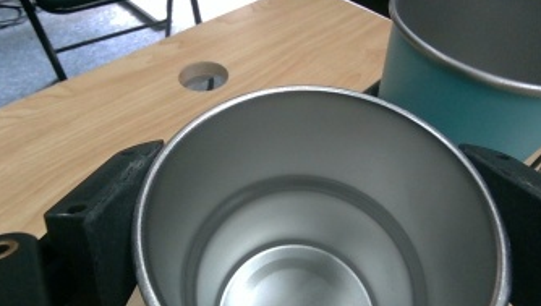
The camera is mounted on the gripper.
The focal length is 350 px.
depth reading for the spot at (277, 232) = 113 mm
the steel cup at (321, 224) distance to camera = 111 mm
